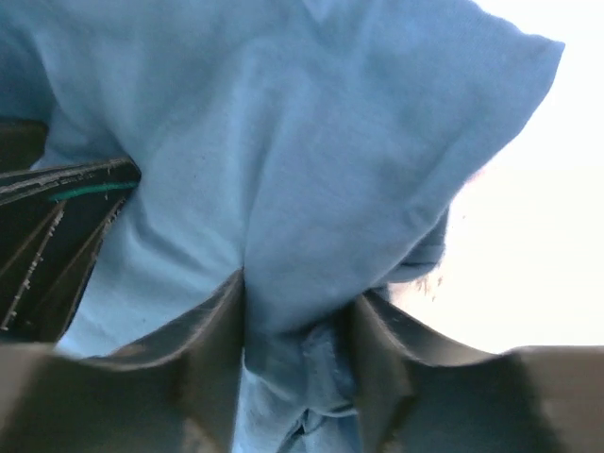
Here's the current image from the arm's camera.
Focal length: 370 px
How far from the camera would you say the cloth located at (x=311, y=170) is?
12.1 cm
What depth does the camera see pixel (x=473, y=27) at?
10.4 cm
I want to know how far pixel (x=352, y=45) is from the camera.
11.4 cm
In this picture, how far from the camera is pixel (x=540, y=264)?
12.7 cm
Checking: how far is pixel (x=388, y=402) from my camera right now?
6.4 cm
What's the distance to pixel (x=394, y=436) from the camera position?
6.6 cm
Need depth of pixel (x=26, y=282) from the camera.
12.5 cm
